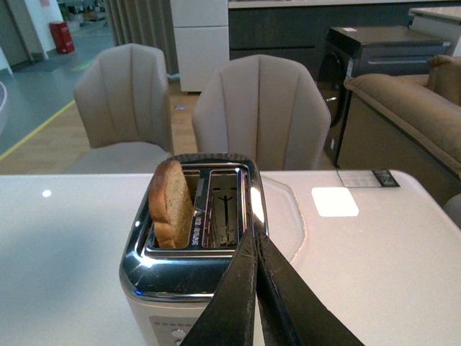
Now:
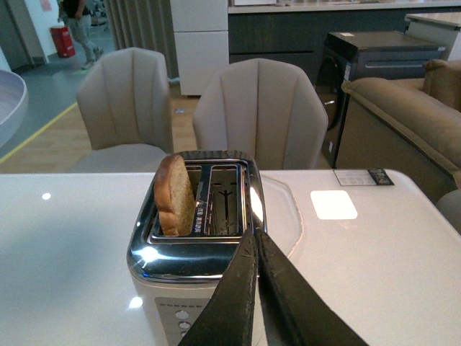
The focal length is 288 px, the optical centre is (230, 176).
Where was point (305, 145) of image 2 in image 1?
[307, 143]
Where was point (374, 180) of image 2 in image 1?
[379, 182]
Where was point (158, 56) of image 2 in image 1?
[157, 52]
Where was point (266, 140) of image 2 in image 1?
[267, 138]
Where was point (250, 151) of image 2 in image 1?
[251, 150]
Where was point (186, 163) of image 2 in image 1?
[184, 167]
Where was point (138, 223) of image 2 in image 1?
[132, 233]
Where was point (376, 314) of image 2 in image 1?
[382, 325]
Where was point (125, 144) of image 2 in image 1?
[124, 142]
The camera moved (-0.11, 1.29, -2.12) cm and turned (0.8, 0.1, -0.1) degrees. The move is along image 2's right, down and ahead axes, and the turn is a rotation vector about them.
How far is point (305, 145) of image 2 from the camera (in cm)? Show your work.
Match in image 1: (307, 143)
Lens distortion: small
Without the rotation = (307, 143) rotated by (-0.8, -0.1, 0.1) degrees = (306, 147)
Disparity in y = 147 - 145 = 2 px, too small to triangulate
Depth ≈ 108.7 cm
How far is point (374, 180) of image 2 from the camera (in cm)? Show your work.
Match in image 1: (379, 182)
Lens distortion: small
Without the rotation = (379, 182) rotated by (-0.8, -0.1, 0.1) degrees = (378, 186)
Disparity in y = 186 - 180 = 6 px, too small to triangulate
Depth ≈ 72.1 cm
